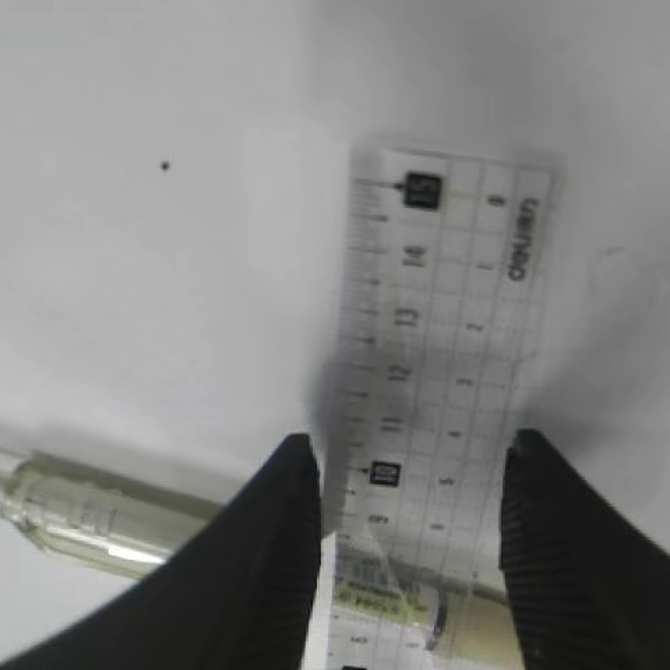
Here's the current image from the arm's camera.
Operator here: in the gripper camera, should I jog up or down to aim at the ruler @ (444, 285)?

up

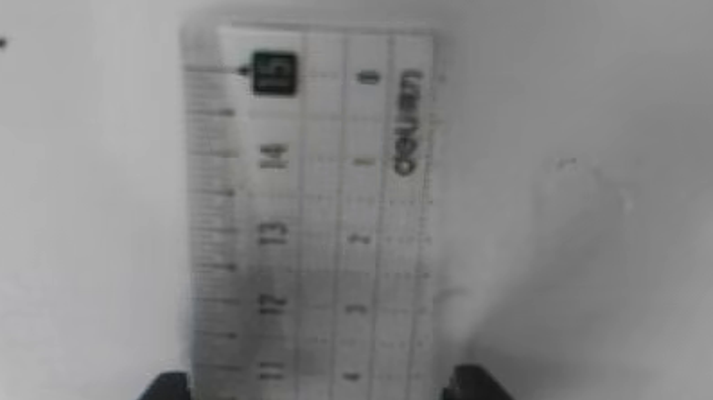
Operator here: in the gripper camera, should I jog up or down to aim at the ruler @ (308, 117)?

up

